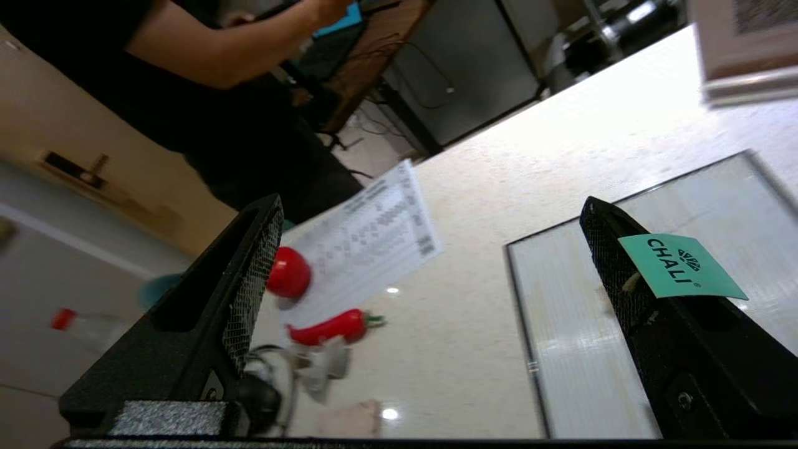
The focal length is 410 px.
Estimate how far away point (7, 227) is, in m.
1.526
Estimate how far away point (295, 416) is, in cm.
50.2
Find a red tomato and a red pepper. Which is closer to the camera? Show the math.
Red tomato: pixel (289, 276), depth ≈ 59.8 cm
Red pepper: pixel (350, 325), depth ≈ 49.6 cm
Compare the depths: 49.6 < 59.8
Closer: red pepper
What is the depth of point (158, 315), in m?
0.081
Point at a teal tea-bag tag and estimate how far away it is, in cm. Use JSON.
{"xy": [677, 265], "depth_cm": 9.0}
